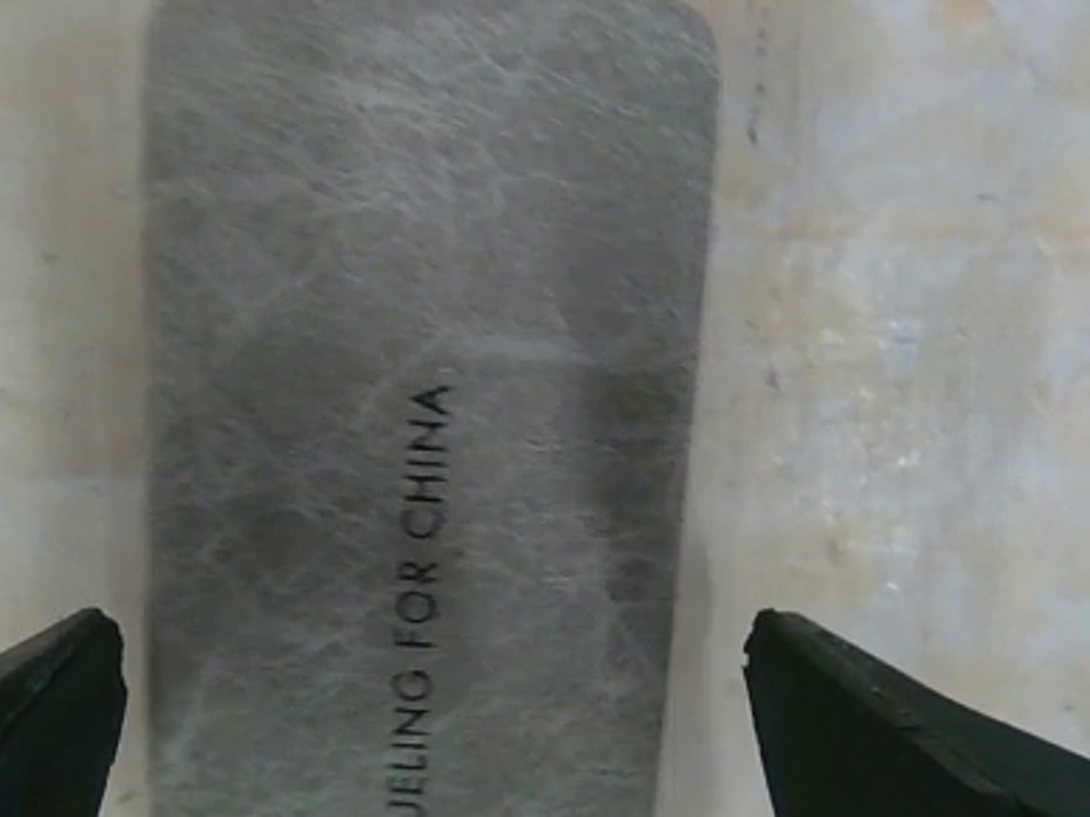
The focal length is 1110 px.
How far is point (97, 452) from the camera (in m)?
0.166
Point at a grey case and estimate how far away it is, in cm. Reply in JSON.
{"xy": [429, 190], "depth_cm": 12.4}
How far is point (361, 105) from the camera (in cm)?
12.3
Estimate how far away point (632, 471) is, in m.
0.131
